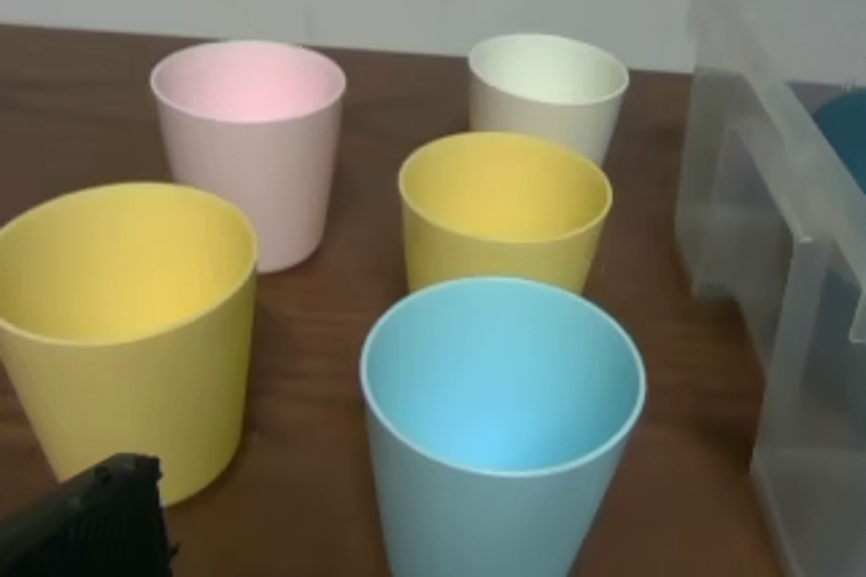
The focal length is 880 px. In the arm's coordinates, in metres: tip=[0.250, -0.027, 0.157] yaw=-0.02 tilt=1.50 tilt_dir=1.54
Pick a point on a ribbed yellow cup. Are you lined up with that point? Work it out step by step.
Ribbed yellow cup: at (114, 276)
Where the gripper would land if it went straight down: below the picture
Gap right in the picture ≈ -0.134 m
Gap up in the picture ≈ 0.171 m
Picture right, in the arm's axes = (cos(yaw), sin(yaw)) = (cos(-0.02), sin(-0.02)) = (1.000, -0.020)
Picture up, in the arm's axes = (-sin(yaw), cos(yaw)) = (0.020, 1.000)
Move = gap right × picture right + gap up × picture up = -0.134 × (1.000, -0.020) + 0.171 × (0.020, 1.000) = (-0.131, 0.174) m
New position = tip + move = (0.250, -0.027) + (-0.131, 0.174) = (0.119, 0.147) m
Distance to move = √((-0.131)² + 0.174²) = 0.218 m
Lined up (within 0.02 m)? 0.218 ≥ 0.02, so no
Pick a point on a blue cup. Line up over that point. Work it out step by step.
Blue cup: at (503, 370)
Where the gripper would land if it went straight down: below the picture
Gap right in the picture ≈ -0.002 m
Gap up in the picture ≈ 0.144 m
Picture right, in the arm's axes = (cos(yaw), sin(yaw)) = (cos(-0.02), sin(-0.02)) = (1.000, -0.020)
Picture up, in the arm's axes = (-sin(yaw), cos(yaw)) = (0.020, 1.000)
Move = gap right × picture right + gap up × picture up = -0.002 × (1.000, -0.020) + 0.144 × (0.020, 1.000) = (0.001, 0.144) m
New position = tip + move = (0.250, -0.027) + (0.001, 0.144) = (0.251, 0.117) m
Distance to move = √(0.001² + 0.144²) = 0.144 m
Lined up to begin with (within 0.02 m)? 0.144 ≥ 0.02, so no
